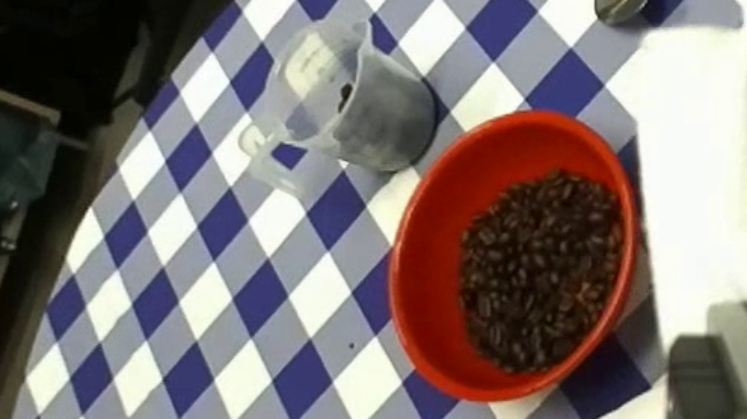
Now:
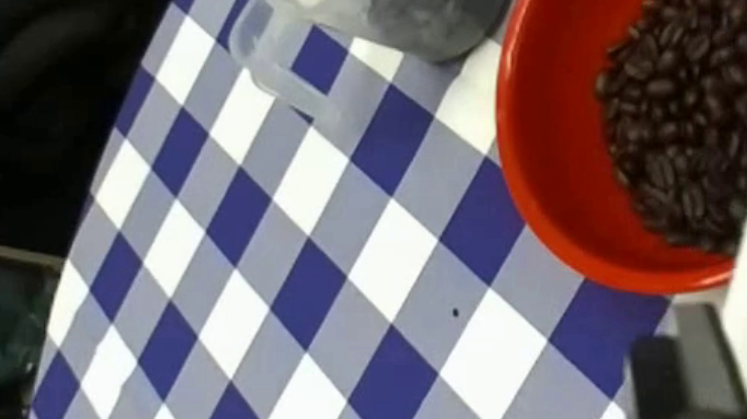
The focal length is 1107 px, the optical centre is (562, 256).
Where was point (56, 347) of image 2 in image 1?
[72, 272]
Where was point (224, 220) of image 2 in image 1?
[211, 224]
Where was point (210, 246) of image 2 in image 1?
[198, 239]
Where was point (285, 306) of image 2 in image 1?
[243, 302]
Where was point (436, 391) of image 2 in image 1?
[329, 393]
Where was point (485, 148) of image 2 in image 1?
[393, 241]
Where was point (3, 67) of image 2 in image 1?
out of view
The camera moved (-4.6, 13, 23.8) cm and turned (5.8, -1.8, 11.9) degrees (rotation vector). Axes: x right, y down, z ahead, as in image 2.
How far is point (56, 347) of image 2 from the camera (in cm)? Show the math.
Same point in image 1: (72, 272)
Lens distortion: small
Corrected for the turn = (72, 272) rotated by (-5.8, 1.8, -11.9) degrees = (133, 480)
Shift in y = 480 - 347 = 133 px
Pixels from centre = 480 - 256 = 224 px
Depth = (focal length · move down - pixels from centre · move ahead) / shift = (1107 · 13 - 224 · 23.8) / 133 = (14391 - 5331.2) / 133 = 9059.8 / 133 = 68.1 cm
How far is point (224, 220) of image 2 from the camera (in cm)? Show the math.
Same point in image 1: (211, 224)
Lens distortion: small
Corrected for the turn = (211, 224) rotated by (-5.8, 1.8, -11.9) degrees = (259, 405)
Shift in y = 405 - 220 = 185 px
Pixels from centre = 405 - 256 = 149 px
Depth = (focal length · move down - pixels from centre · move ahead) / shift = (1107 · 13 - 149 · 23.8) / 185 = (14391 - 3546.2) / 185 = 10844.8 / 185 = 58.6 cm
